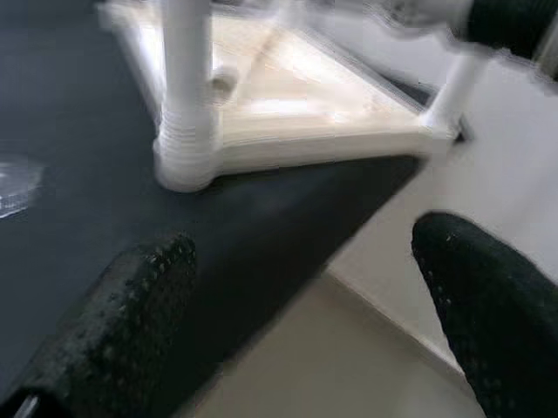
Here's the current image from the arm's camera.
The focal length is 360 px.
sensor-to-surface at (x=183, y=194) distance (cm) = 30
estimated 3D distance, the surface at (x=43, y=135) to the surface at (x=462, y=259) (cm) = 35
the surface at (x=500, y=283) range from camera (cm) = 7
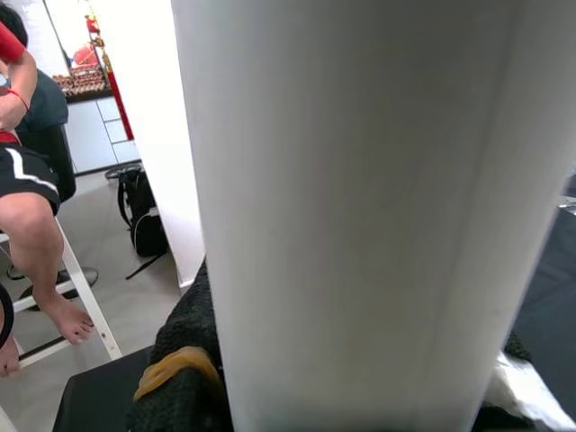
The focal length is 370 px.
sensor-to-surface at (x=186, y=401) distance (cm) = 6
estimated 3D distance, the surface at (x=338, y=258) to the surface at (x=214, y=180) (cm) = 2
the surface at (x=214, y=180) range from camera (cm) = 5
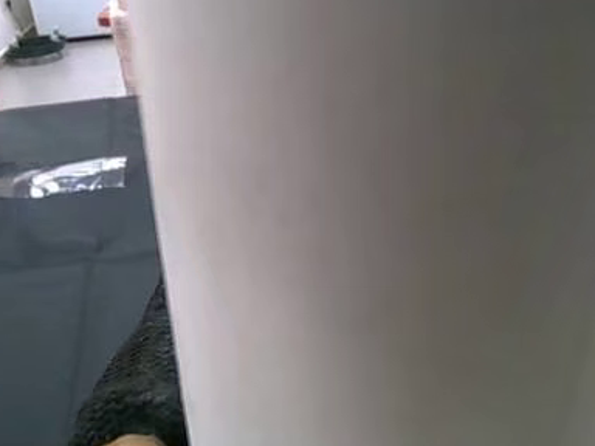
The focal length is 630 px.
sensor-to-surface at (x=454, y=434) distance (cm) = 5
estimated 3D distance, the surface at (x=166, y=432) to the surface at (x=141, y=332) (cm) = 2
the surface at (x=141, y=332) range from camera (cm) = 9
